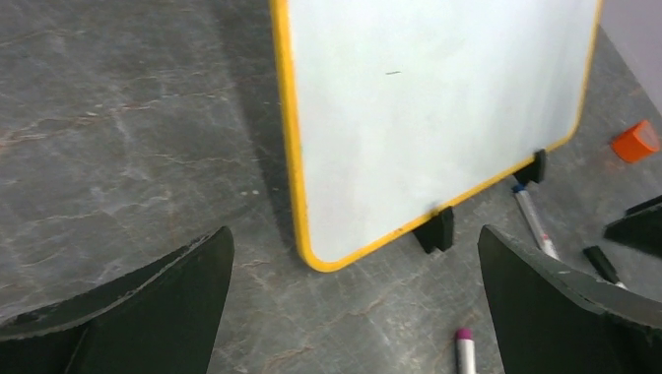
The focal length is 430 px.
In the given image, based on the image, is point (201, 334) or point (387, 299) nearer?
point (201, 334)

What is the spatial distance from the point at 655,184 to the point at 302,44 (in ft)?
1.818

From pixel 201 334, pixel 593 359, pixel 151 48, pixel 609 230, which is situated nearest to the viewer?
pixel 593 359

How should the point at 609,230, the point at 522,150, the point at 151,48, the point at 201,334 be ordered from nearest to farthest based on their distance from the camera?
1. the point at 201,334
2. the point at 151,48
3. the point at 609,230
4. the point at 522,150

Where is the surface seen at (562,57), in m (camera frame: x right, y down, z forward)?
(0.201, -0.113, 0.356)

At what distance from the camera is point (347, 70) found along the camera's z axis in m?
0.209

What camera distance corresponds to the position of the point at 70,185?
0.754 ft

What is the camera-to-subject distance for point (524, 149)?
0.361m

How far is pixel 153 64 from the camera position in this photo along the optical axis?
11.23 inches

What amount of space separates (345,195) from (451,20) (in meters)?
0.120

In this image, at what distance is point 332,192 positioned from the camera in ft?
0.749

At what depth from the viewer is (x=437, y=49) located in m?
0.244

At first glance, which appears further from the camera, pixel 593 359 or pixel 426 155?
pixel 426 155

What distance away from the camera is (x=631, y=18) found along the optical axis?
0.695 m

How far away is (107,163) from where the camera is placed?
243 mm

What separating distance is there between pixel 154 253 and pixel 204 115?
0.097m

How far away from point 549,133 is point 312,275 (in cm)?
26.7

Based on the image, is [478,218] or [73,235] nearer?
[73,235]

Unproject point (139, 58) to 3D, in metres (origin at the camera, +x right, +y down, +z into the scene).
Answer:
(-0.123, -0.083, 0.283)

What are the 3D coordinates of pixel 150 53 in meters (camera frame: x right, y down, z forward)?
(-0.118, -0.088, 0.288)

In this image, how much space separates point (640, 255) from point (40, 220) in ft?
1.720

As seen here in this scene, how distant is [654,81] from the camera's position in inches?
26.66

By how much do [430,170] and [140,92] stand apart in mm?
189
